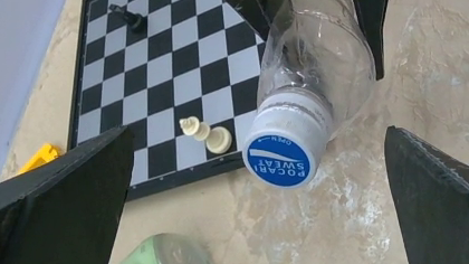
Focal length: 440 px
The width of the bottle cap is 2.9cm.
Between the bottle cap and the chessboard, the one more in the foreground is the bottle cap.
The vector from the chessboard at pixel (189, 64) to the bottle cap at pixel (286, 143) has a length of 34.6cm.
